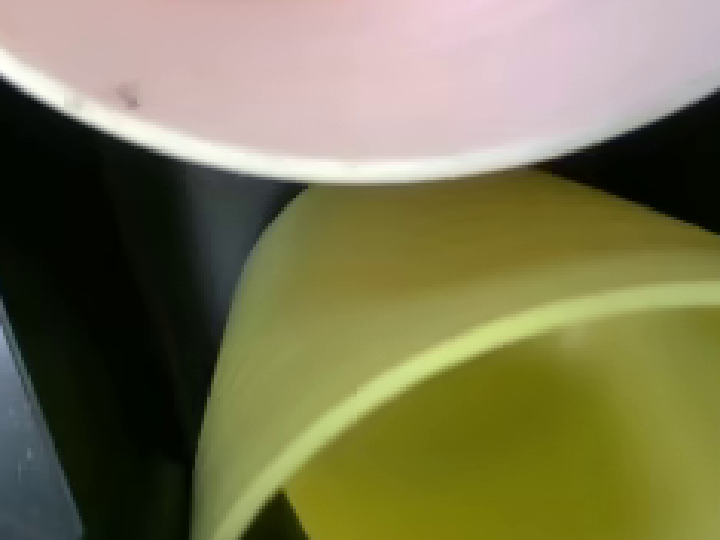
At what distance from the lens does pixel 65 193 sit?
14.7 cm

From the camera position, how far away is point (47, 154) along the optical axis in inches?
5.67

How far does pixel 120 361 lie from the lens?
0.158 m

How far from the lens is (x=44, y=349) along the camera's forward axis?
0.513ft

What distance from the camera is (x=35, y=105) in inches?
5.56

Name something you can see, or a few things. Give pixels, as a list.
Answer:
- yellow cup [651, 489]

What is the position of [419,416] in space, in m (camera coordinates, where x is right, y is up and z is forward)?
(0.008, -0.023, 0.160)

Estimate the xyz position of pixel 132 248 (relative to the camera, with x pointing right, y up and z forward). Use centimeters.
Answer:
(-3.5, 0.3, 15.1)

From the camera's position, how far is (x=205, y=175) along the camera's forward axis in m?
0.147

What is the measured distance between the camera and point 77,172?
146mm

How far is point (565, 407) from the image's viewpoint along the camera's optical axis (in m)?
0.159
